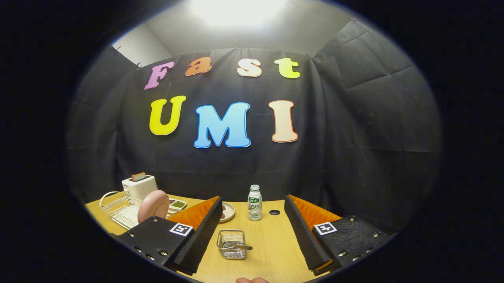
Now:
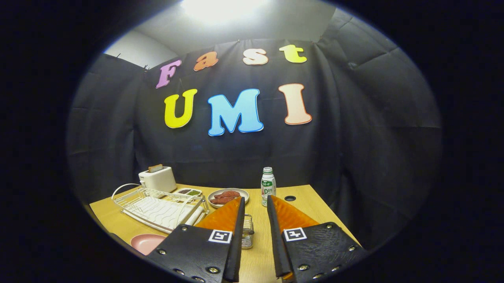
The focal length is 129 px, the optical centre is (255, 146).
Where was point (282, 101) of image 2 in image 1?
[271, 117]
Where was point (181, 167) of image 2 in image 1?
[164, 176]
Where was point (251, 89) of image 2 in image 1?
[241, 103]
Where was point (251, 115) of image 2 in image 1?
[239, 130]
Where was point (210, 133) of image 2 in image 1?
[196, 144]
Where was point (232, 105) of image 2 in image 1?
[220, 118]
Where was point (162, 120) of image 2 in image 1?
[146, 124]
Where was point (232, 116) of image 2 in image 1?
[220, 129]
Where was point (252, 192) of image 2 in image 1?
[237, 205]
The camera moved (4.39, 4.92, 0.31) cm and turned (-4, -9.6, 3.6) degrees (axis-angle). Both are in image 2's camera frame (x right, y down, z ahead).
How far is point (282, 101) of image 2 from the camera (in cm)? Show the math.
Match in image 1: (271, 117)
Lens distortion: too large to triangulate
Depth: about 71.0 cm
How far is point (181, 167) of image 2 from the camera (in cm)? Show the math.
Match in image 1: (164, 176)
Lens distortion: too large to triangulate
Depth: about 78.4 cm
